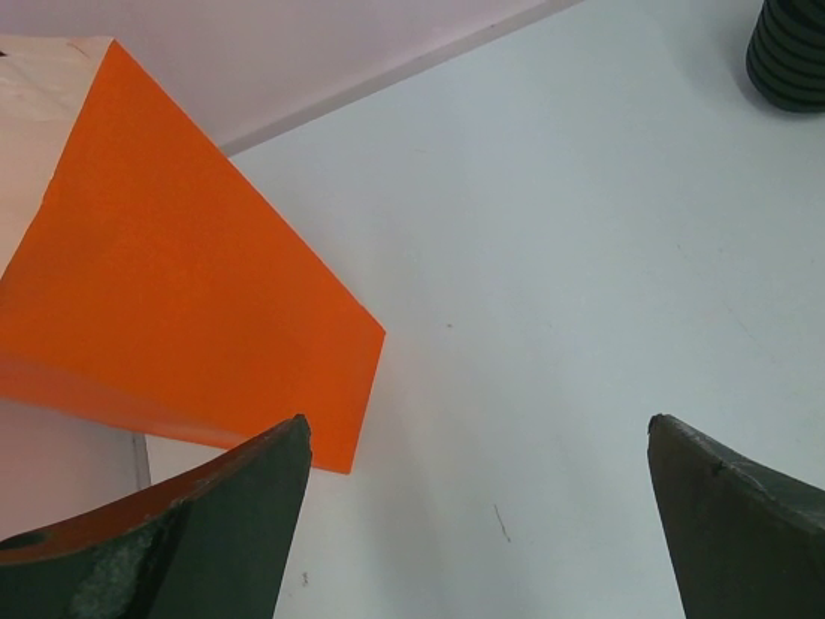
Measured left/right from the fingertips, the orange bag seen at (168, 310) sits 123 millimeters left.
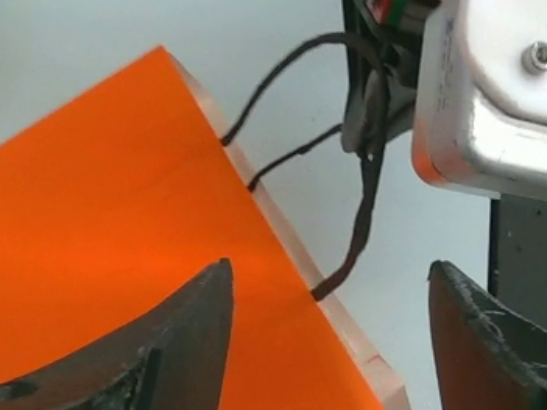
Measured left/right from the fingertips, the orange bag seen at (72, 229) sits 107 millimeters left.
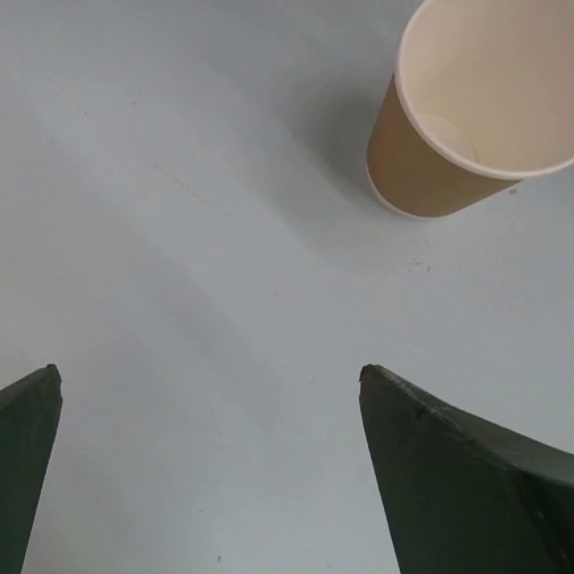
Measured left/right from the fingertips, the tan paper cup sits 145 millimeters right.
